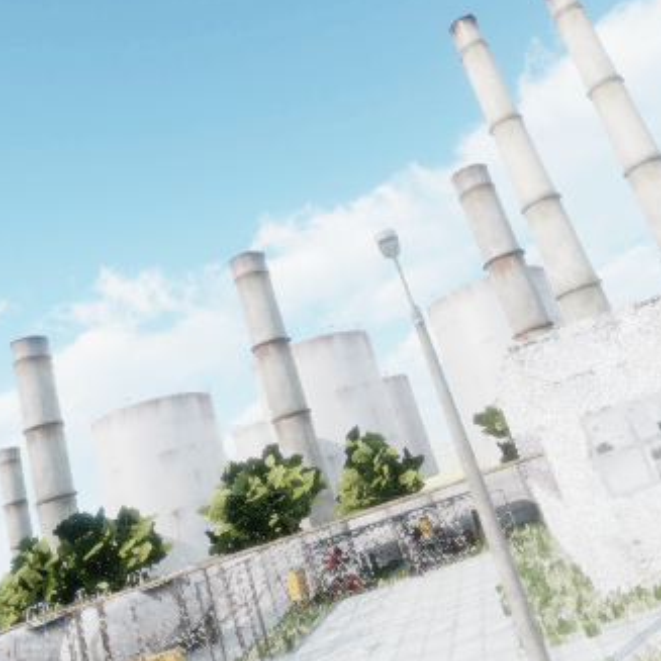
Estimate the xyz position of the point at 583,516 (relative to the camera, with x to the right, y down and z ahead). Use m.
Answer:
(7.58, 5.48, 19.32)

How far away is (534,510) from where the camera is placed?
1575 inches

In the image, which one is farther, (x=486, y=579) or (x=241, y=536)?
(x=241, y=536)

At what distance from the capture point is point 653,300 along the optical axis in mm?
19783

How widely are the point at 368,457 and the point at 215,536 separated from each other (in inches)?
487

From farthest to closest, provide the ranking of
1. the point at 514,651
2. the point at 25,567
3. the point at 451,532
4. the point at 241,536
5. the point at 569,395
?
the point at 25,567 > the point at 241,536 > the point at 451,532 > the point at 569,395 > the point at 514,651

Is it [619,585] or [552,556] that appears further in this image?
[552,556]

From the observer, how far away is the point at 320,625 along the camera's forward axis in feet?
103

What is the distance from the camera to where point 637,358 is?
19.6 metres

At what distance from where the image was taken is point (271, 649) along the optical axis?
29699 millimetres

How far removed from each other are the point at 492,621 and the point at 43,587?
33231 mm

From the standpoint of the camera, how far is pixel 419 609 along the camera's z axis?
89.6ft

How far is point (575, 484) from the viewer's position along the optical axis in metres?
19.5

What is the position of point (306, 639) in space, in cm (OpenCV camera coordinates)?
(-91, 1327, 2925)

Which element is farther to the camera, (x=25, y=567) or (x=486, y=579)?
(x=25, y=567)

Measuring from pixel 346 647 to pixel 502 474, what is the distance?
18812 millimetres

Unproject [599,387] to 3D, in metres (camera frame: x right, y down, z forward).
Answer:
(8.39, 1.72, 19.77)

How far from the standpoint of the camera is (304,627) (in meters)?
30.4

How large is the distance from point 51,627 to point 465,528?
23.3 meters

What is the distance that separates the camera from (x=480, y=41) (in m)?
43.1

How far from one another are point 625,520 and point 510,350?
591 centimetres

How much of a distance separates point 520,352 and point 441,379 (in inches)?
242

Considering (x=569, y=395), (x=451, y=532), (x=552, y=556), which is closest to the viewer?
(x=569, y=395)
